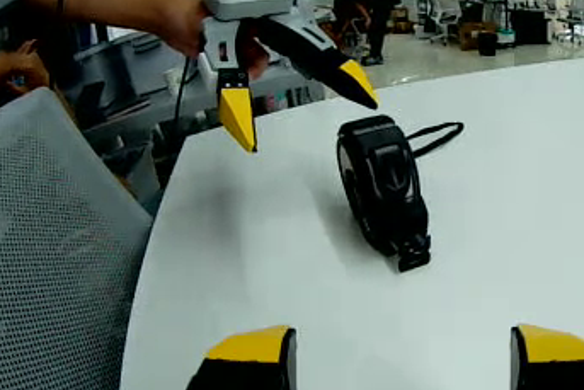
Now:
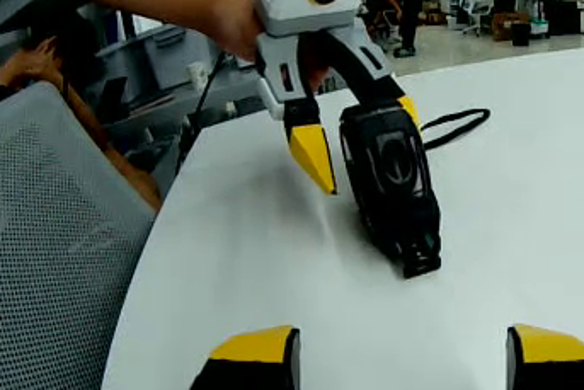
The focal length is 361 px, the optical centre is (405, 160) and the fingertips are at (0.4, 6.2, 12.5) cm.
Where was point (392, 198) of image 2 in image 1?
[388, 202]
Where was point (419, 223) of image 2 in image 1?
[411, 223]
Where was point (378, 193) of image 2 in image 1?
[376, 199]
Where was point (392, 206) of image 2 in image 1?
[387, 209]
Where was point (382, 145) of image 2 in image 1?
[380, 157]
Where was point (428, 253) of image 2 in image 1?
[420, 249]
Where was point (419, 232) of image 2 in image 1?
[411, 232]
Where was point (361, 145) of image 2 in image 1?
[361, 156]
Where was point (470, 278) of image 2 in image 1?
[457, 273]
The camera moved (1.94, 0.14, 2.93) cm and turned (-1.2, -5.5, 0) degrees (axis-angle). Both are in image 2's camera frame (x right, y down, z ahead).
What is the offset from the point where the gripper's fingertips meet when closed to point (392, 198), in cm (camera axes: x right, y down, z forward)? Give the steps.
In image 1: (388, 202)
Lens distortion: small
With the camera's turn undone = (388, 202) rotated by (1.2, 5.5, 0) degrees = (423, 194)
Disparity in x = 423 - 392 = 31 px
Pixels from centre = 423 - 405 = 18 px
Depth = (focal length * move right - pixels from centre * move ahead) / disparity = (361 * 1.94 - 18 * 2.93) / 31 = (700.34 - 52.74) / 31 = 647.6 / 31 = 20.9 cm
Right of the camera = (x - centre x) * depth / focal length = (392 - 405) * 20.9 / 361 = -0.8 cm
Down from the camera = (y - centre y) * depth / focal length = (198 - 160) * 20.9 / 361 = 2.2 cm
Offset = (right, down, depth) - fingertips = (-0.8, 2.2, 20.9) - (0.4, 6.2, 12.5) = (-1.2, -4.0, 8.4) cm
Is that point where the fingertips would close? no
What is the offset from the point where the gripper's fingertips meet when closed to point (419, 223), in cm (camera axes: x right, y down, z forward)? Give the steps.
In image 1: (411, 223)
Lens distortion: small
With the camera's turn undone = (411, 223) rotated by (1.2, 5.5, 0) degrees = (446, 216)
Disparity in x = 446 - 419 = 27 px
Pixels from centre = 446 - 405 = 41 px
Depth = (focal length * move right - pixels from centre * move ahead) / disparity = (361 * 1.94 - 41 * 2.93) / 27 = (700.34 - 120.13) / 27 = 580.21 / 27 = 21.5 cm
Right of the camera = (x - centre x) * depth / focal length = (419 - 405) * 21.5 / 361 = 0.8 cm
Down from the camera = (y - centre y) * depth / focal length = (223 - 160) * 21.5 / 361 = 3.8 cm
Offset = (right, down, depth) - fingertips = (0.8, 3.8, 21.5) - (0.4, 6.2, 12.5) = (0.4, -2.4, 9.0) cm
Is that point where the fingertips would close? no
